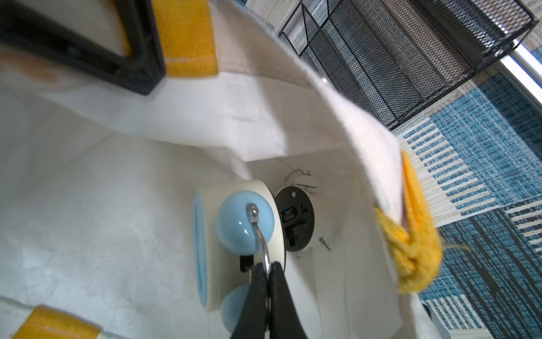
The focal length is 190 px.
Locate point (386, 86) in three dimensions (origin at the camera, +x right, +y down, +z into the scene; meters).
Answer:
(0.288, -0.185, 0.462)

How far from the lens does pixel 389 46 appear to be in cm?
45.0

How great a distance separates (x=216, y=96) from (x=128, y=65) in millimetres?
42

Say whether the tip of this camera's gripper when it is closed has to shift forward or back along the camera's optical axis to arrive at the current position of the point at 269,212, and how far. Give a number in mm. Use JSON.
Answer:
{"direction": "forward", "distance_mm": 32}

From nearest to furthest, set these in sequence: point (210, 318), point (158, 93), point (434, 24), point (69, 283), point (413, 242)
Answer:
point (413, 242) → point (158, 93) → point (69, 283) → point (210, 318) → point (434, 24)

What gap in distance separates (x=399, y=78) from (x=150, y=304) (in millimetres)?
579

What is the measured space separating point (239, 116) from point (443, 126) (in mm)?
505

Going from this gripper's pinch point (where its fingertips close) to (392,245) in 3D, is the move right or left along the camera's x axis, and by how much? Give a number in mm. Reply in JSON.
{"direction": "right", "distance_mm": 42}

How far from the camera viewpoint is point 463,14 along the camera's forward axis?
0.342 m

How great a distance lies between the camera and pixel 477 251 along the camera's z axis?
1.338 ft

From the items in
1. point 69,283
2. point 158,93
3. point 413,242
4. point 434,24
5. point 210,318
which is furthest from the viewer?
point 434,24

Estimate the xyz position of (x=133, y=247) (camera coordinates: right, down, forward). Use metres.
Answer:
(-0.112, 0.062, 0.159)

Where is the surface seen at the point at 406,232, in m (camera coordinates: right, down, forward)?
(0.051, 0.022, 0.070)

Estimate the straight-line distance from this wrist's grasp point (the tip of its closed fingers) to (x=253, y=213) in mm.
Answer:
34

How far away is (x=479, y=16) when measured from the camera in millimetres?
324

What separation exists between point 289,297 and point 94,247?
6.03 inches

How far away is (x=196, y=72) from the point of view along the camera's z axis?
93 mm

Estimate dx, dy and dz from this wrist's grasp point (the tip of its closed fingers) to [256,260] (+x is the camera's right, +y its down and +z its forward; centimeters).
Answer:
(-0.8, 0.3, 2.2)

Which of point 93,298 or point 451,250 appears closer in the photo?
point 93,298

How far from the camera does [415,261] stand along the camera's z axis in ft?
0.210

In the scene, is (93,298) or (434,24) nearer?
(93,298)

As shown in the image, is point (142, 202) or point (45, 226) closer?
point (45, 226)

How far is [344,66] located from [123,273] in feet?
1.901

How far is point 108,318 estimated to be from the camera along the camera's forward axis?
123 mm

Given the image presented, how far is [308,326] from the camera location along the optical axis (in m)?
0.220

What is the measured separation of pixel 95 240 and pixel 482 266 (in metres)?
0.660

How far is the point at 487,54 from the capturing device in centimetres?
33.4
